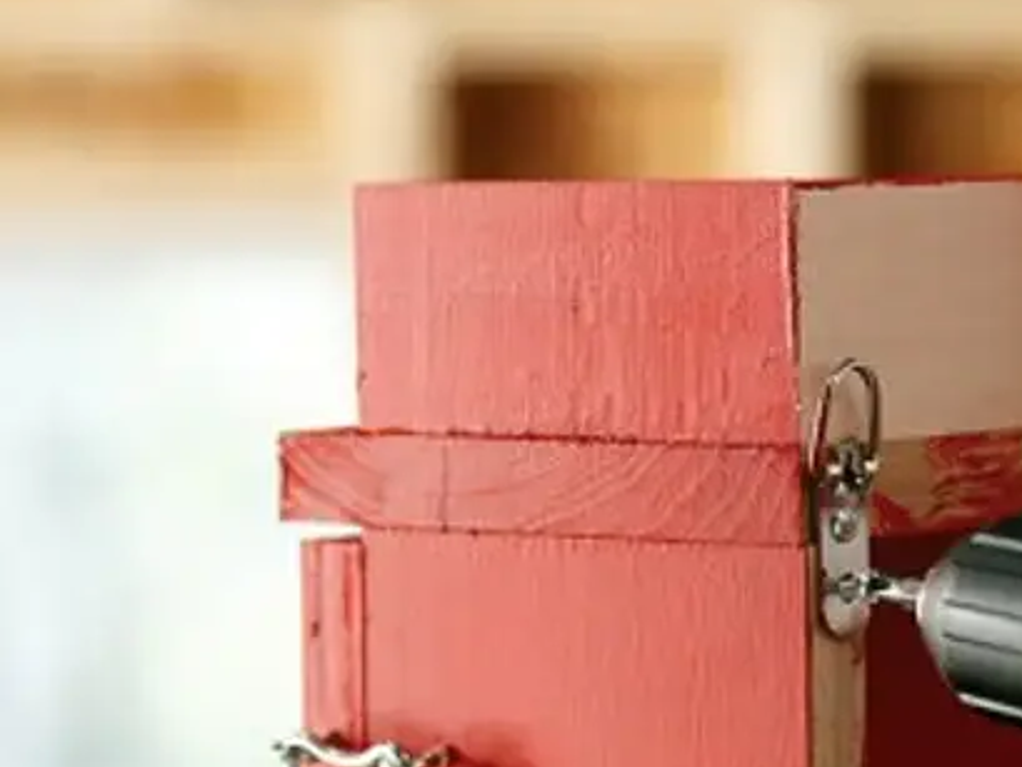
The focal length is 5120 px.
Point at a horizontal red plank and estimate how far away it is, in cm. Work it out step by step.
Pixel: (545, 485)
Edge pixels: (286, 475), (800, 500)
Apparent size = √((800 − 286)² + (500 − 475)²) = 515 px
Actual size ≈ 11.3 cm
Depth = focal length × actual size / apparent size = 5120 × 11.3 / 515 = 112.3 cm
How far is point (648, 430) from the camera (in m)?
1.108
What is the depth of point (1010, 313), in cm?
112.6
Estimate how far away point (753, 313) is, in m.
1.084
